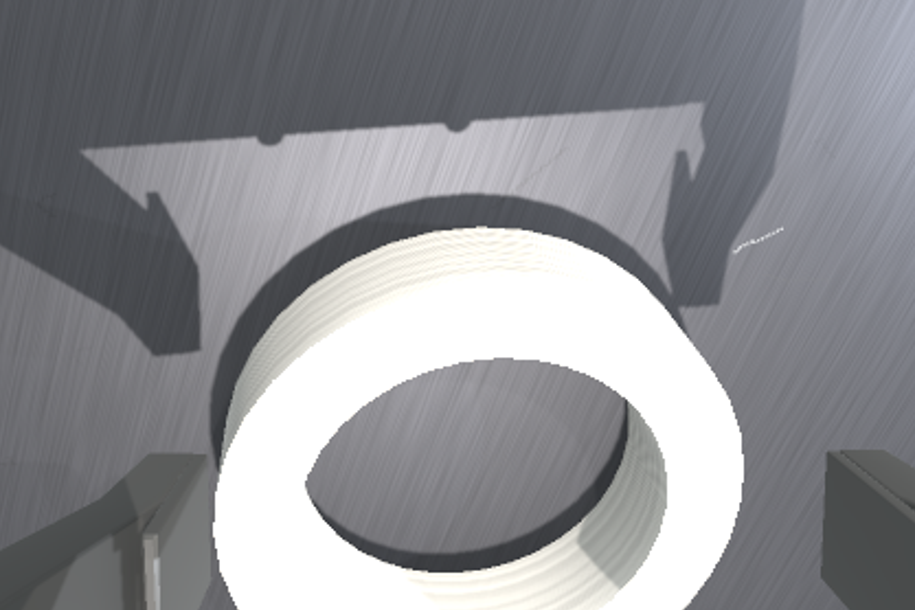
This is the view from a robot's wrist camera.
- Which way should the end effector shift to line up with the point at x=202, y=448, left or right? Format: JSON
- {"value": "left"}
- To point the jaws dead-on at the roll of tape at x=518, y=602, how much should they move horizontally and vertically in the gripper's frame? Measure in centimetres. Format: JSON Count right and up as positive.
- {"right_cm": 0.7, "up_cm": -4.7}
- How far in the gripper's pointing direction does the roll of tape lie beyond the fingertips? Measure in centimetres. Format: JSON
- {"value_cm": 5.5}
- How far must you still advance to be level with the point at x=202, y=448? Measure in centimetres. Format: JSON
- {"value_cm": 4.8}
